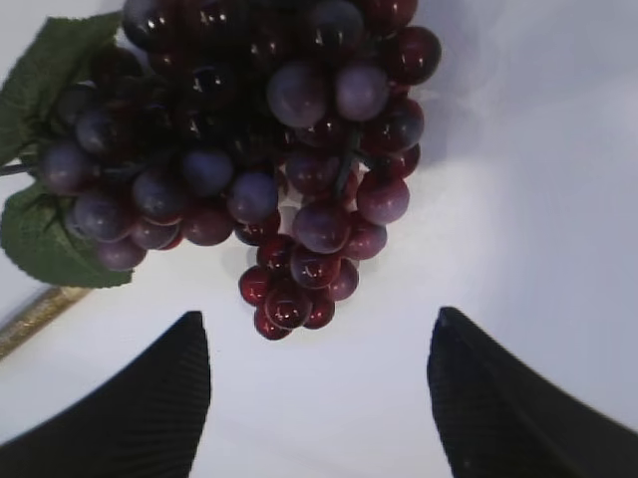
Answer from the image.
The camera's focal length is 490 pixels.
To grasp the grape at column 270, row 149, the jaws have to slide left.
In my own camera frame, to point at the grape at column 270, row 149 I have to go up.
